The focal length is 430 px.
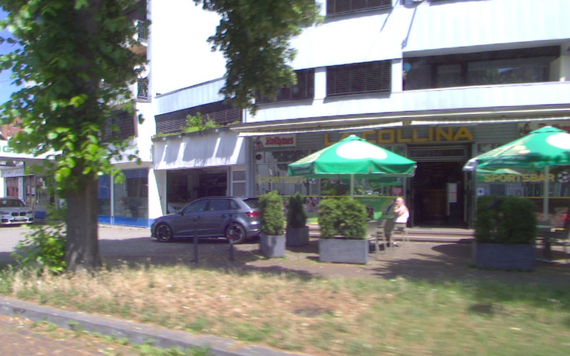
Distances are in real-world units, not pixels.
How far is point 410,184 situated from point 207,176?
15.5 m

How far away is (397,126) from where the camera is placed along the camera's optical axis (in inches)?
519

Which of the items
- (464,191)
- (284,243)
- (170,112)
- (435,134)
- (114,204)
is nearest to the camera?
(284,243)

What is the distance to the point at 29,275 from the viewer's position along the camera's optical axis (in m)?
6.11

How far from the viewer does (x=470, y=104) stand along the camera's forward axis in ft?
44.9

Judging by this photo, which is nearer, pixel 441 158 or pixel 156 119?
pixel 441 158

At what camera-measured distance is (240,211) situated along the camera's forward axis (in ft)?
42.0

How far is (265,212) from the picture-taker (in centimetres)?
997

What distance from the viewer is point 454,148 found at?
14.7 metres

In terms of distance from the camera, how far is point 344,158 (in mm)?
10038

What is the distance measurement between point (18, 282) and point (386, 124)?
34.8 feet

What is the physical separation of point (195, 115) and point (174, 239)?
886cm

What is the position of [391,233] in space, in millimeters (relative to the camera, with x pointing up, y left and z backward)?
(-1365, -2705, -11247)

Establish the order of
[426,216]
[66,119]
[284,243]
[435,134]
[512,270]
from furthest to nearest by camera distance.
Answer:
[426,216]
[435,134]
[284,243]
[512,270]
[66,119]

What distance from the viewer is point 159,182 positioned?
796 inches

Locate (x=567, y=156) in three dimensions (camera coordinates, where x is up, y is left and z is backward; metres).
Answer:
(0.38, -5.40, -8.77)

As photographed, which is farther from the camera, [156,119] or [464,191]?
[156,119]

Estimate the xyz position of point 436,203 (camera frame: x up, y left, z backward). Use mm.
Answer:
(-935, -5717, -16883)

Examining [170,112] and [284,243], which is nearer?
[284,243]

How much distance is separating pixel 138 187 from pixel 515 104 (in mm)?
21786

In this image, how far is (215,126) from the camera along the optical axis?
16.9 metres

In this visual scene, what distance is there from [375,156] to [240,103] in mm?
3465

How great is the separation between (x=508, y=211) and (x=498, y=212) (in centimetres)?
27
